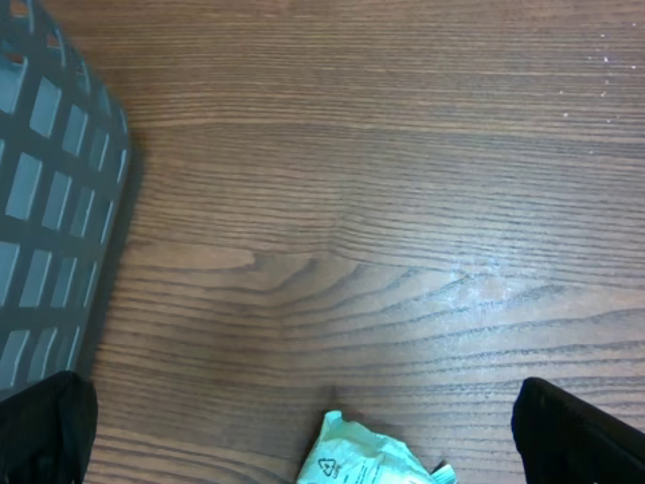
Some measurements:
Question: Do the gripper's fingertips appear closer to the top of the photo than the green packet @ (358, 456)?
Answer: yes

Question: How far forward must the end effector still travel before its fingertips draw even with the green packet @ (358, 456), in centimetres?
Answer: 8.8 centimetres

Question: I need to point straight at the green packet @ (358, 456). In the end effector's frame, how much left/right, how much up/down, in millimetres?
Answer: right: 31 millimetres; down: 133 millimetres

